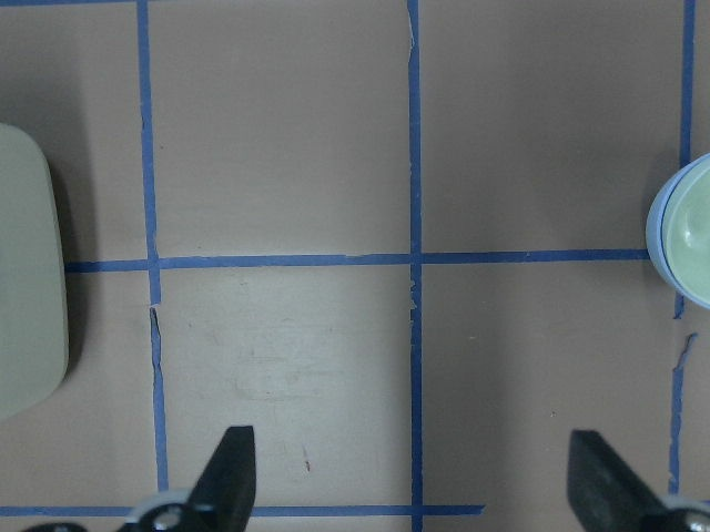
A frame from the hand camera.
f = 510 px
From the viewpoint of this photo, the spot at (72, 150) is 47.1 cm away.
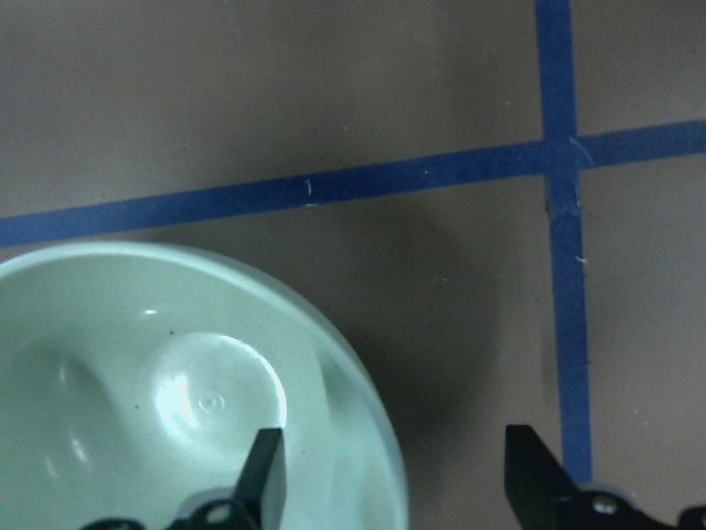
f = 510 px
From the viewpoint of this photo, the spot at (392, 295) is 16.9 cm away.
